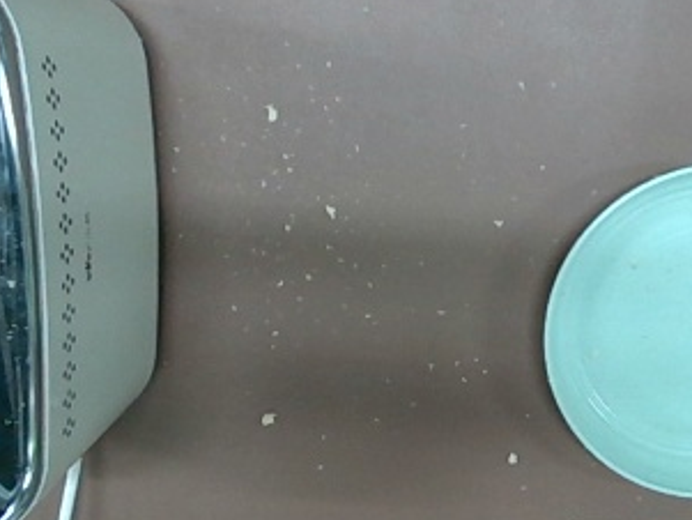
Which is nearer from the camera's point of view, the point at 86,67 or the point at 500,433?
the point at 86,67

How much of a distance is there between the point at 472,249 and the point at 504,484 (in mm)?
150

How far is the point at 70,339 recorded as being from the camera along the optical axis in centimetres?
40.0

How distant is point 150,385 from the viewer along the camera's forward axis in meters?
0.559

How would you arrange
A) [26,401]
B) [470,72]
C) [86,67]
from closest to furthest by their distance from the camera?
[26,401]
[86,67]
[470,72]

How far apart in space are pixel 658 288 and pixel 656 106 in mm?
106

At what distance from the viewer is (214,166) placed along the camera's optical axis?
1.730ft

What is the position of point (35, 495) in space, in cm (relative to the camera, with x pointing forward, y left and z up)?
(38.8, 13.1, -10.0)

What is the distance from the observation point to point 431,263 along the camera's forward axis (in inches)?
20.75

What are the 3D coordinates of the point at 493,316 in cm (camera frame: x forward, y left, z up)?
(53.0, -8.8, -3.4)

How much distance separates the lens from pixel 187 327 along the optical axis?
549 millimetres

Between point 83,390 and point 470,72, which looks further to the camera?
point 470,72

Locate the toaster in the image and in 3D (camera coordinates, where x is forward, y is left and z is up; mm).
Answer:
(56,256), at (381, 120, 2)

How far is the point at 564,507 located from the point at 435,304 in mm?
153

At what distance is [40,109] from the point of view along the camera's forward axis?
14.35 inches

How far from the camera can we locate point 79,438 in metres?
0.422

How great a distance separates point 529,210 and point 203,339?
211 millimetres

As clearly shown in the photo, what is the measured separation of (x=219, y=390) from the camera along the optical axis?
55.5 centimetres
